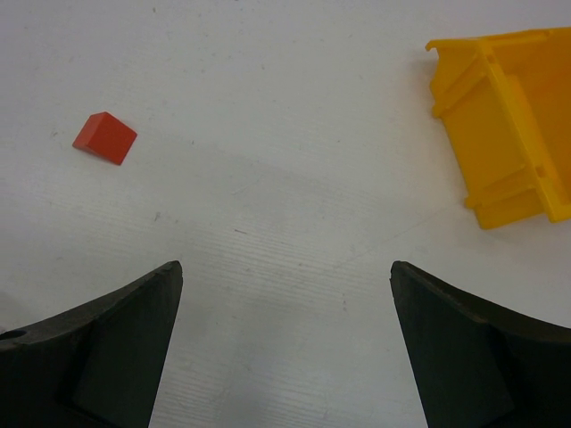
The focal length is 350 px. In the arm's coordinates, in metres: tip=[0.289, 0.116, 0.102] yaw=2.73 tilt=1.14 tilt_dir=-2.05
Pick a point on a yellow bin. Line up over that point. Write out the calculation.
Yellow bin: pixel (500, 107)
Spot straight below the gripper: (268, 282)
Gap right in the image ≈ 0.154 m
Gap up in the image ≈ 0.116 m
Image right, in the arm's axes = (cos(yaw), sin(yaw)) = (cos(2.73), sin(2.73)) = (-0.916, 0.400)
Image up, in the arm's axes = (-sin(yaw), cos(yaw)) = (-0.400, -0.916)
Move = gap right × image right + gap up × image up = 0.154 × (-0.916, 0.400) + 0.116 × (-0.400, -0.916) = (-0.187, -0.045) m
New position = tip + move = (0.289, 0.116) + (-0.187, -0.045) = (0.102, 0.071) m
Distance to move = √((-0.187)² + (-0.045)²) = 0.192 m
Already lined up (within 0.02 m)? 0.192 ≥ 0.02, so no
